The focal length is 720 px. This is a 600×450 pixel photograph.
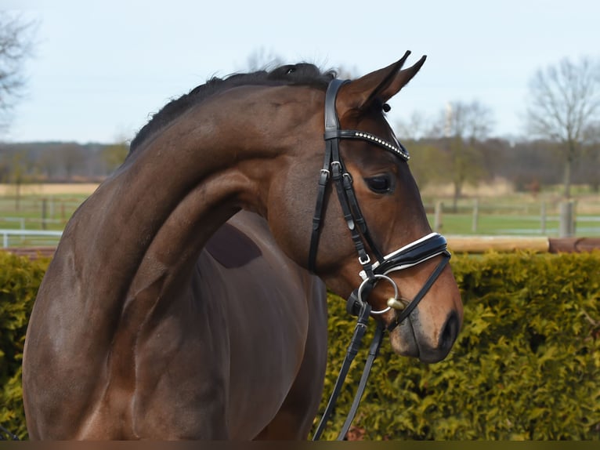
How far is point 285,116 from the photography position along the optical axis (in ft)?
7.43

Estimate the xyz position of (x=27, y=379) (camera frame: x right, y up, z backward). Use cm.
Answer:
(-94, -53, -247)

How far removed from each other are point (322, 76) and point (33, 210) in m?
38.4

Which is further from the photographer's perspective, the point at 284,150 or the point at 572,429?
the point at 572,429

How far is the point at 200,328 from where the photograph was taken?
2.44 metres

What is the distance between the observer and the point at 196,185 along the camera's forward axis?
2365 millimetres

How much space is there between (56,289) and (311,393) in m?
1.84

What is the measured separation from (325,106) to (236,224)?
144cm

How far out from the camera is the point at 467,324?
17.1 feet

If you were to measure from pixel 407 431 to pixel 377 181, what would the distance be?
3692 millimetres

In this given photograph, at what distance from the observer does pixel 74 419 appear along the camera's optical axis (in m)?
2.34

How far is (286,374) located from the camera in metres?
3.15

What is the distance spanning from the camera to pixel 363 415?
5.38 metres

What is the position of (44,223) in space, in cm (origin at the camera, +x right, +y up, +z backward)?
(-922, 7, -2591)

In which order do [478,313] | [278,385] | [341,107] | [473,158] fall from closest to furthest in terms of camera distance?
[341,107]
[278,385]
[478,313]
[473,158]

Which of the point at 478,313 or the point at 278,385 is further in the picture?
the point at 478,313

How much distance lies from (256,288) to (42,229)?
2367cm

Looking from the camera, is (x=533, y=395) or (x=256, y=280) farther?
(x=533, y=395)

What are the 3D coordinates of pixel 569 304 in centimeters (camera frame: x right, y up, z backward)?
(198, -58, -527)

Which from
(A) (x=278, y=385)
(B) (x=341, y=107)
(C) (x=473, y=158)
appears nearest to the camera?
(B) (x=341, y=107)

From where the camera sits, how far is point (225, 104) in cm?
236

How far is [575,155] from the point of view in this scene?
40.4 metres

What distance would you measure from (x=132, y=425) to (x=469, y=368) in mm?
3455
